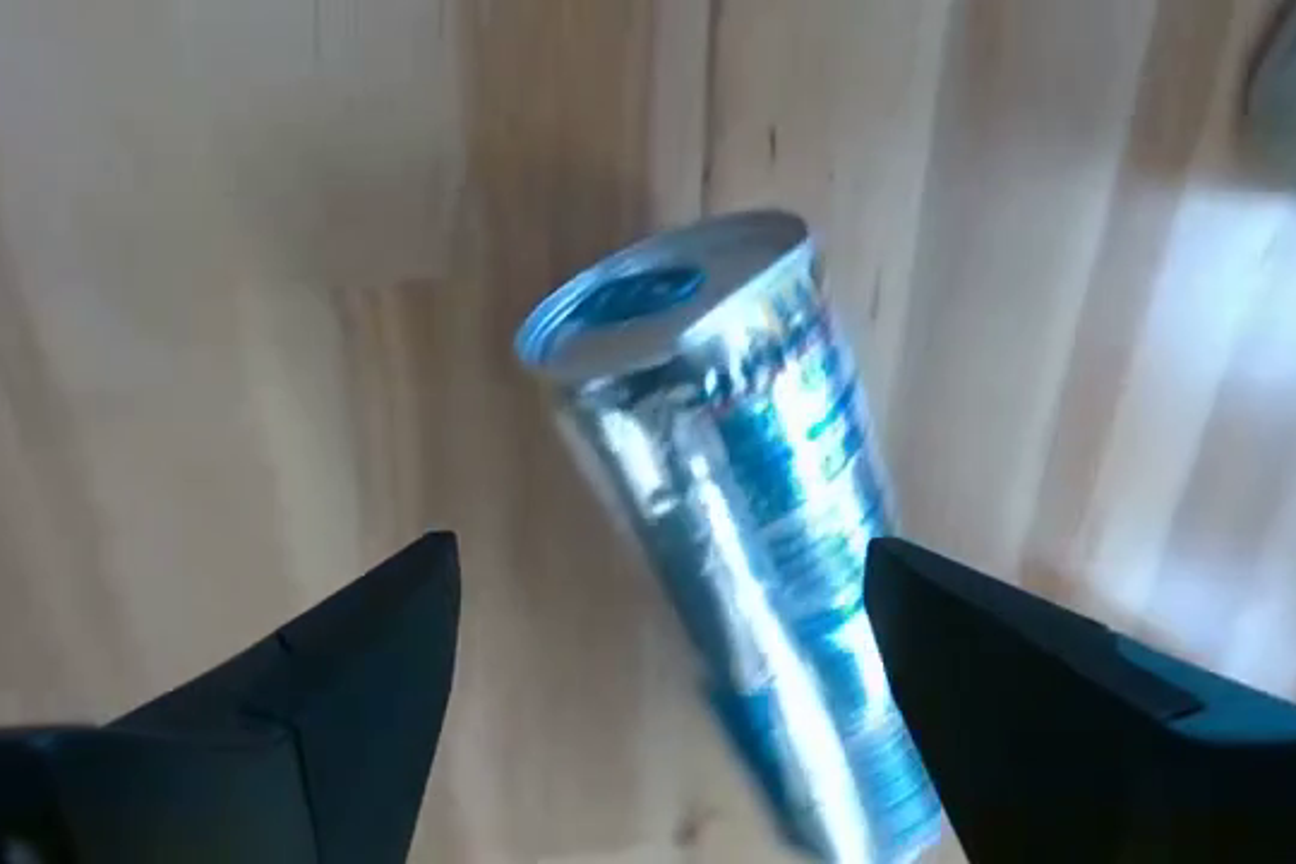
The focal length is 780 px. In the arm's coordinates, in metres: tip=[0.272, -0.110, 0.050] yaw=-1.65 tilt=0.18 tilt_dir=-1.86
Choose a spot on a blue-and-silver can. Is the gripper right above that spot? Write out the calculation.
Blue-and-silver can: pixel (752, 502)
Spot straight below the gripper: (609, 409)
Gap right in the image ≈ 0.013 m
Gap up in the image ≈ 0.005 m (as if seen from straight overhead; perspective puts the point's pixel below the landing spot)
Image right, in the arm's axes = (cos(yaw), sin(yaw)) = (cos(-1.65), sin(-1.65)) = (-0.079, -0.997)
Image up, in the arm's axes = (-sin(yaw), cos(yaw)) = (0.997, -0.079)
Move = gap right × image right + gap up × image up = 0.013 × (-0.079, -0.997) + 0.005 × (0.997, -0.079) = (0.004, -0.013) m
Goal = tip + move = (0.272, -0.110) + (0.004, -0.013) = (0.276, -0.123) m
Distance to move = √(0.004² + (-0.013)²) = 0.014 m
Lined up (within 0.02 m)? 0.014 < 0.02, so yes
